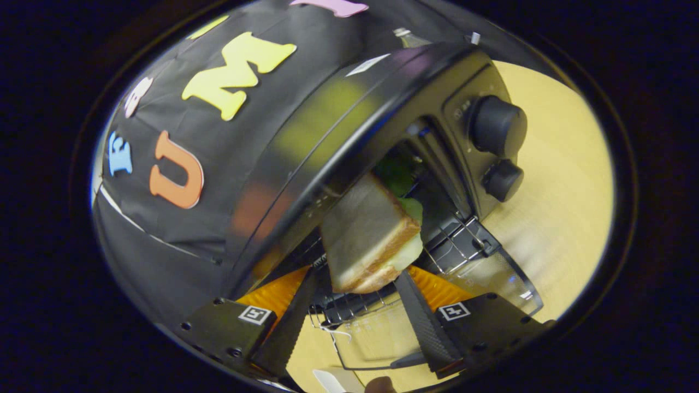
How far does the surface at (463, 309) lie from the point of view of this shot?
The depth is 5.4 cm.
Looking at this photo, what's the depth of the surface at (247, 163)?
About 48.1 cm from the camera.
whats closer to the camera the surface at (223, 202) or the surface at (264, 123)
The surface at (264, 123), I think.
